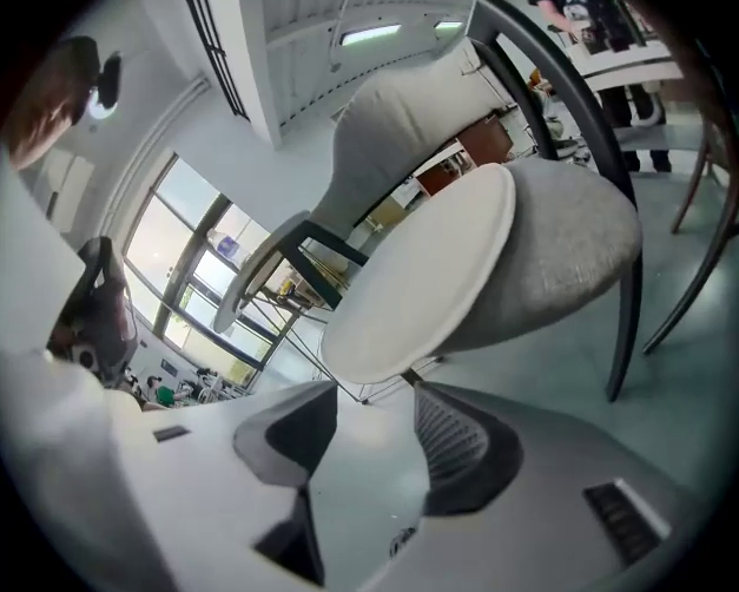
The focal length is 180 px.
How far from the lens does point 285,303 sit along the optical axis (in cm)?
347.5

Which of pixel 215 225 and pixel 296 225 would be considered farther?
pixel 215 225

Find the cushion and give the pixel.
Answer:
(427, 273)

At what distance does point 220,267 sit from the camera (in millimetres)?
2916

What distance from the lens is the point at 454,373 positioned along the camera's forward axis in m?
0.526

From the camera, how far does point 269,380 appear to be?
8.984 ft

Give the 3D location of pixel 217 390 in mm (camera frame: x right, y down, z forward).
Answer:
(-2450, 1532, 2164)

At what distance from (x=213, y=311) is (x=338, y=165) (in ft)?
13.591

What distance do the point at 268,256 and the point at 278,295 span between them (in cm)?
330.8

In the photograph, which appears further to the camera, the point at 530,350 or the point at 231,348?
the point at 231,348

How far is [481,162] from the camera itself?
2.841 ft

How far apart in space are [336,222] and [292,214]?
10.160 feet

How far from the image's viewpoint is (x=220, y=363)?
3.212 metres

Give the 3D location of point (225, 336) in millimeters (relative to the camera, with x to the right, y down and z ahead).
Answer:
(-3083, 878, 3183)

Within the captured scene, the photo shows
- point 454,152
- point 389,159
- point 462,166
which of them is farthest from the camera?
point 462,166

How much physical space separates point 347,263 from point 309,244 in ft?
2.496

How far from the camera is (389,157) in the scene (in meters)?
0.374

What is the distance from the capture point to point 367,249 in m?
2.862
